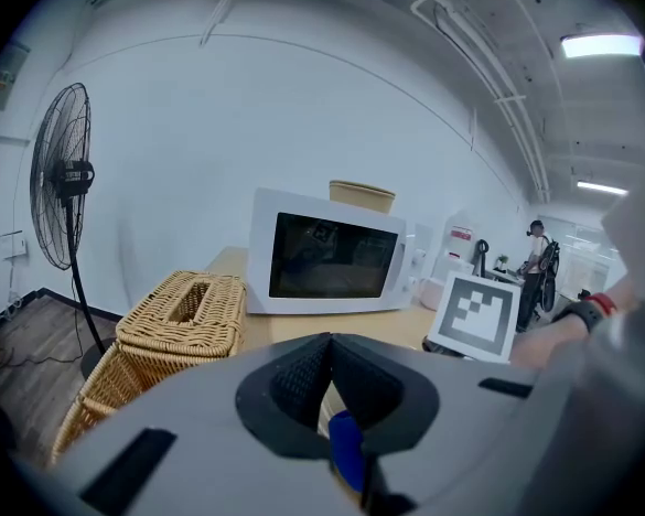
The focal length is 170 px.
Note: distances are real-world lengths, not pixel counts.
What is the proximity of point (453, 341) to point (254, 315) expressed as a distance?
13.68 inches

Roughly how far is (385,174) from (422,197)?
453 mm

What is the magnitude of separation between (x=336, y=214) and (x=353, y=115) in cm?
113.7

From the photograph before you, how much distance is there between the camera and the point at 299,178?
3.194ft

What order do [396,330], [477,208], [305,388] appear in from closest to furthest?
[305,388] → [396,330] → [477,208]

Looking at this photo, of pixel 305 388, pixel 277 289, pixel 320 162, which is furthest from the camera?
pixel 320 162

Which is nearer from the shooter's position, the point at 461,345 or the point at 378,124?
the point at 461,345

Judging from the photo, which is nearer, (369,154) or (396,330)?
(396,330)

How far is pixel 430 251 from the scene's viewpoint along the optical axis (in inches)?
58.30

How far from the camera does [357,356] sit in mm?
79

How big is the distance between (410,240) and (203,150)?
46.07 inches

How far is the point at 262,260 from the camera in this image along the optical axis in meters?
0.297

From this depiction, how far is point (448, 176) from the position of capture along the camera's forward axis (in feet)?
4.300

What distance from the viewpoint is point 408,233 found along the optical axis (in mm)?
373

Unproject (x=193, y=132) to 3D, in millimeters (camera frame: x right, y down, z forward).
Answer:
(-791, -743, 712)

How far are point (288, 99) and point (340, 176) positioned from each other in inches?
24.60

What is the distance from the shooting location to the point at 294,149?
91.5 cm

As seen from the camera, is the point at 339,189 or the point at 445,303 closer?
the point at 445,303

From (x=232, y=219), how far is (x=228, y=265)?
0.475 meters

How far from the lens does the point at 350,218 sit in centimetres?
31.6

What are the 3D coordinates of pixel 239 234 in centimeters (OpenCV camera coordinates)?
(-51.0, -14.3, 96.7)

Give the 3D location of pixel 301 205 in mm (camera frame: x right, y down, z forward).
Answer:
(-37, -92, 284)

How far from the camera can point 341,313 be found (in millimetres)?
403
